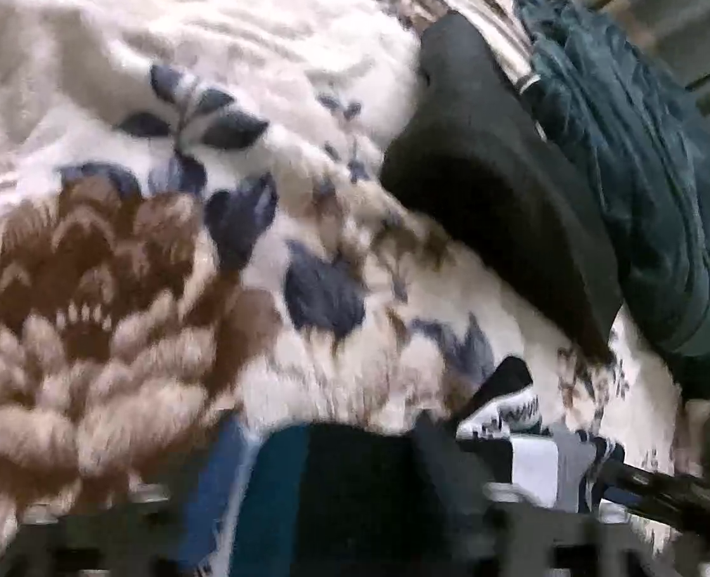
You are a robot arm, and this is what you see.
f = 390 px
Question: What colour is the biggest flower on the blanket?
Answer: The biggest flower is brown and beige.

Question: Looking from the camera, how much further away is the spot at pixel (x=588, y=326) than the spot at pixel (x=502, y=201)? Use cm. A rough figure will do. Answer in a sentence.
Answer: I'd say 8 cm.

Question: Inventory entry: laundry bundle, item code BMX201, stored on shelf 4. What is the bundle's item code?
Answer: The bundle's item code is BMX201.

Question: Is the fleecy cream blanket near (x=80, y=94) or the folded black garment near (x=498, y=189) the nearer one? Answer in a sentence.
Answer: That's the fleecy cream blanket.

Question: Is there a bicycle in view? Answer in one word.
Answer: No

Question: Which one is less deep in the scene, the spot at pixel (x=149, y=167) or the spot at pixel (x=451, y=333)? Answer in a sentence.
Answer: It looks like the spot at pixel (x=149, y=167) is nearer.

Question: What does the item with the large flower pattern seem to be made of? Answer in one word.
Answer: Fleece

